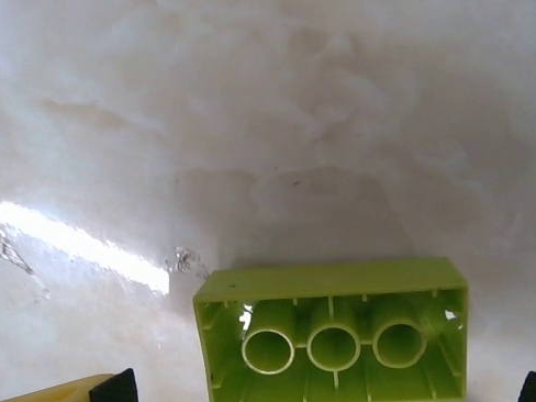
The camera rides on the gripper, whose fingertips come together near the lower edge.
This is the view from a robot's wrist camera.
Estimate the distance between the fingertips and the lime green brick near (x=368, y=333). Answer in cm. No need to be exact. 2cm.
